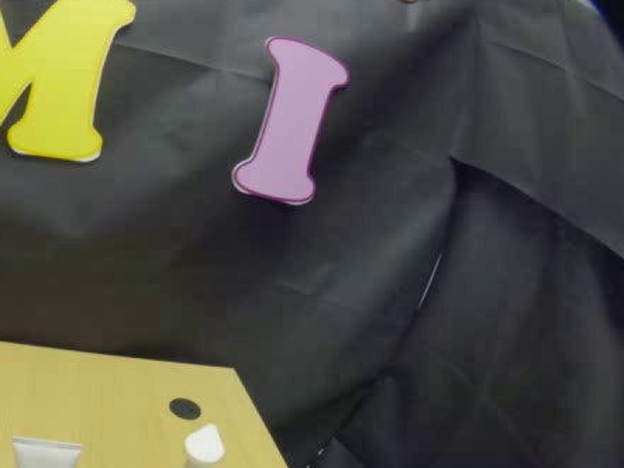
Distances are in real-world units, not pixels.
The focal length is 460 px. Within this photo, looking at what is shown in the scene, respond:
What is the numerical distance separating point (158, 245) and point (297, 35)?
1.651 ft

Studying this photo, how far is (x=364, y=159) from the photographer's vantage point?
3.007ft

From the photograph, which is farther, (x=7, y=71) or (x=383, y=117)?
(x=383, y=117)

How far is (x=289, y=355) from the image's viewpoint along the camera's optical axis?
0.958 meters

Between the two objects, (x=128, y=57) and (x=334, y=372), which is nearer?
(x=128, y=57)

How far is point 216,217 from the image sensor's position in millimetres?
795

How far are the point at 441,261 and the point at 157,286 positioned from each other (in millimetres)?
654

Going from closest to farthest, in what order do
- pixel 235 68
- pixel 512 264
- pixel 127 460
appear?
pixel 127 460, pixel 235 68, pixel 512 264

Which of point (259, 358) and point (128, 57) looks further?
point (259, 358)

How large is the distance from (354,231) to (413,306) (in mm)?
278

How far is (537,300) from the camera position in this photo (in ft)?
2.964

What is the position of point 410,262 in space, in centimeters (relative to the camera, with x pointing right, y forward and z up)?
(22.1, 103.0, -6.0)

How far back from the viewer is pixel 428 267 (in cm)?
107.3

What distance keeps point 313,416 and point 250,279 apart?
0.456 metres

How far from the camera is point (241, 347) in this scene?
898mm

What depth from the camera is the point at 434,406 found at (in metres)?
0.985

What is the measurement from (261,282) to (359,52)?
550 mm

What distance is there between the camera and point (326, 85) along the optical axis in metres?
0.815

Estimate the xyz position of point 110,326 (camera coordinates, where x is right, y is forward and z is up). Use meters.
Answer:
(-0.362, 0.764, -0.182)

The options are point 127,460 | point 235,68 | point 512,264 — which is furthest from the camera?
point 512,264

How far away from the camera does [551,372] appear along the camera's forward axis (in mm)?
835

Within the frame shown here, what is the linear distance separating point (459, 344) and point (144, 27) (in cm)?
92.6

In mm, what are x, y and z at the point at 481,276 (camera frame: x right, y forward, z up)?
(386, 1009, -80)
